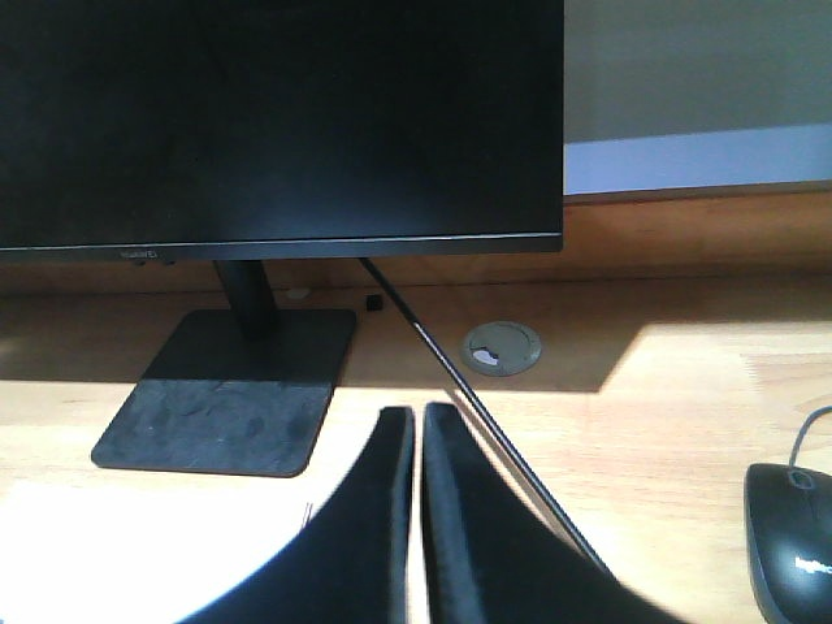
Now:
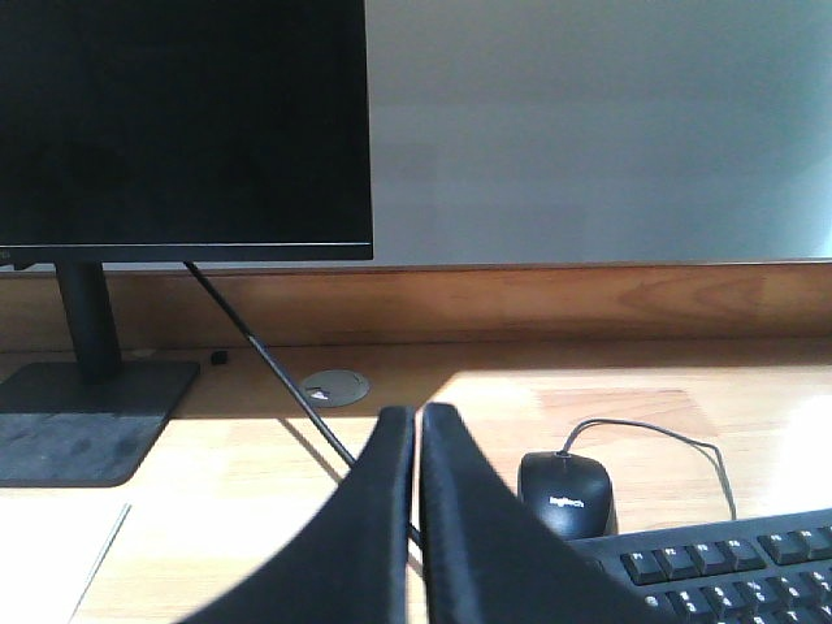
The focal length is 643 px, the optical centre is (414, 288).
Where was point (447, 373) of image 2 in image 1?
[633, 328]
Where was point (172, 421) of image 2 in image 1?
[337, 391]
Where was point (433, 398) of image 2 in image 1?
[619, 365]
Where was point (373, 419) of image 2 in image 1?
[552, 394]
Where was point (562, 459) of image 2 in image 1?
[802, 492]
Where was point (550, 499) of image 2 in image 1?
[796, 560]
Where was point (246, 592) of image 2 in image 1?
on the gripper
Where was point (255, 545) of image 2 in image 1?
hidden
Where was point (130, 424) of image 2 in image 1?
[298, 397]
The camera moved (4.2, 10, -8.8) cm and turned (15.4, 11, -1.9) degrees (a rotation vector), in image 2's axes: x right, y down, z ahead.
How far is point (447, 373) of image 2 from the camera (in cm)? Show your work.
Match in image 1: (633, 328)
Lens distortion: small
Without the rotation = (633, 328) rotated by (-15.4, -11, 1.9) degrees = (505, 509)
Shift in y = 509 - 373 = 136 px
Pixels from centre = 509 - 288 = 221 px
Depth = (focal length * move down - pixels from centre * move ahead) / shift = (643 * 10 - 221 * (-8.8)) / 136 = (6430 - (-1944.8)) / 136 = 8374.8 / 136 = 61.6 cm
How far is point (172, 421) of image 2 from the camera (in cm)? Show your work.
Match in image 1: (337, 391)
Lens distortion: small
Without the rotation = (337, 391) rotated by (-15.4, -11, 1.9) degrees = (187, 586)
Shift in y = 586 - 421 = 165 px
Pixels from centre = 586 - 288 = 298 px
Depth = (focal length * move down - pixels from centre * move ahead) / shift = (643 * 10 - 298 * (-8.8)) / 165 = (6430 - (-2622.4)) / 165 = 9052.4 / 165 = 54.9 cm
